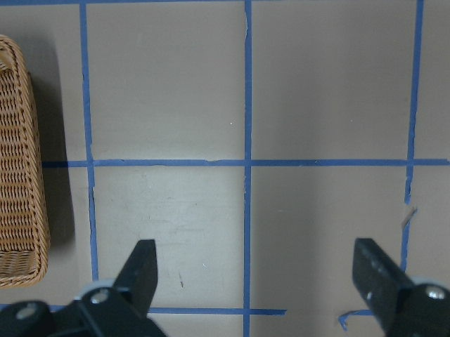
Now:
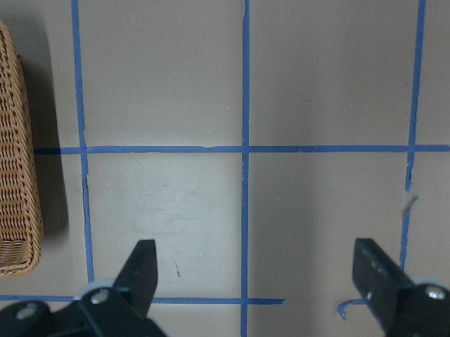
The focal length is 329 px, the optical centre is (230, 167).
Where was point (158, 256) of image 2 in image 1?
[162, 267]
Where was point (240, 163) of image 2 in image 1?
[242, 177]
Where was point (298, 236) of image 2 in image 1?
[299, 247]
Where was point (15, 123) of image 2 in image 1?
[25, 139]
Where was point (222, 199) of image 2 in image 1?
[225, 211]
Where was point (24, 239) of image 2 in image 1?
[31, 250]
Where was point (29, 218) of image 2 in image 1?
[37, 230]
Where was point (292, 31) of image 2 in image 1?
[293, 49]
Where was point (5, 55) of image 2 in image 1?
[17, 73]
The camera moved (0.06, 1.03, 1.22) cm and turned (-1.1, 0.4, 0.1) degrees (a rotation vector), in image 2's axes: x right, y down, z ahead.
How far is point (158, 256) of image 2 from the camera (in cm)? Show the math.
In image 1: (162, 267)
Lens distortion: small
With the camera's turn undone = (162, 267) rotated by (1.1, -0.4, -0.1) degrees = (160, 260)
Shift in y = 260 - 256 = 4 px, too small to triangulate
Estimated depth ≈ 50.1 cm
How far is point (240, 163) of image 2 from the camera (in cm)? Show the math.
In image 1: (242, 177)
Lens distortion: small
With the camera's turn undone = (242, 177) rotated by (1.1, -0.4, -0.1) degrees = (240, 171)
Shift in y = 171 - 163 = 8 px, too small to triangulate
Estimated depth ≈ 47.8 cm
